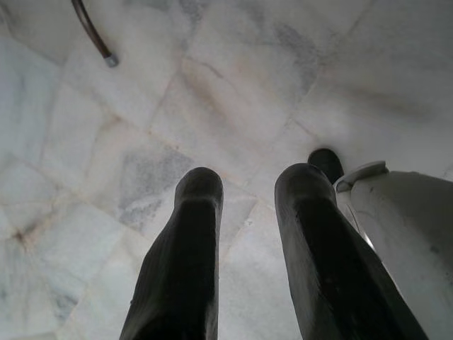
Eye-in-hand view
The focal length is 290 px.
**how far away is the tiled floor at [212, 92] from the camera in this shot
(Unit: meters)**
0.617

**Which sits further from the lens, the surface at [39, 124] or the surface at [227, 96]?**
surface at [39, 124]

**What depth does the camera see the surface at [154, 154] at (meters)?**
0.669

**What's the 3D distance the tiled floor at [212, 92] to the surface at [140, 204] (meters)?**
0.317

